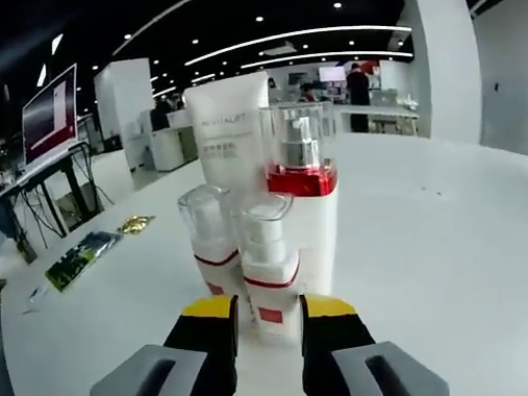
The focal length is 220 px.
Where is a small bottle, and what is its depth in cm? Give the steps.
Pixel: (270, 263)
Edge pixels: (243, 269), (298, 267)
Size in pixels = sqrt((298 - 243)**2 + (269 - 267)**2) = 55 px
True size ~ 2.9 cm
Distance from the camera = focal length * true size / size in pixels = 220 * 2.9 / 55 = 11.6 cm
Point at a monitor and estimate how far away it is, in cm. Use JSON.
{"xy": [330, 73], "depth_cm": 432.9}
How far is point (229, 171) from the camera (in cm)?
13.6
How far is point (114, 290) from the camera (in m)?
0.211
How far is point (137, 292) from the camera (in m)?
0.209
